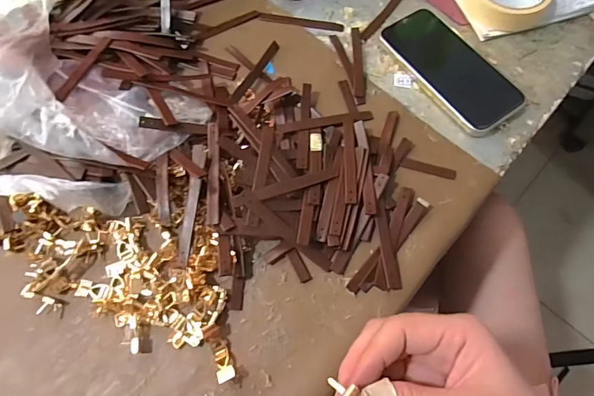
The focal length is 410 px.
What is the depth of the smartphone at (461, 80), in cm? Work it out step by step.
Edges: (398, 20), (505, 121)
Actual size across the line of sight ≈ 15.5 cm
Size in pixels = √((505 − 398)² + (121 − 20)²) = 147 px
Distance = focal length × actual size / size in pixels = 410 × 15.5 / 147 = 43.2 cm
